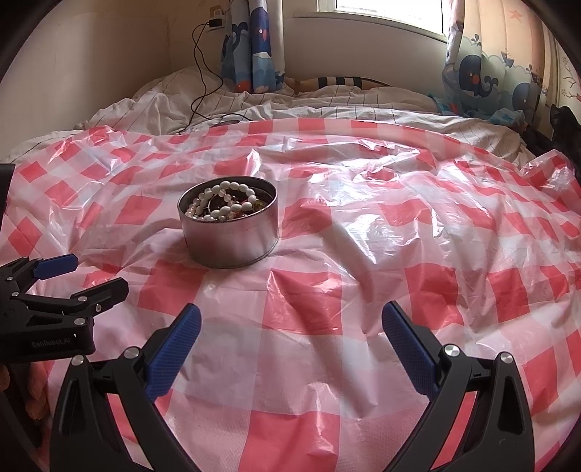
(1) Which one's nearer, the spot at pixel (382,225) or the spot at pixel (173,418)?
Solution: the spot at pixel (173,418)
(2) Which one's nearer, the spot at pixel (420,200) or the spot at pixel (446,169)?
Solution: the spot at pixel (420,200)
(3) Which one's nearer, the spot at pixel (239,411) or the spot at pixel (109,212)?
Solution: the spot at pixel (239,411)
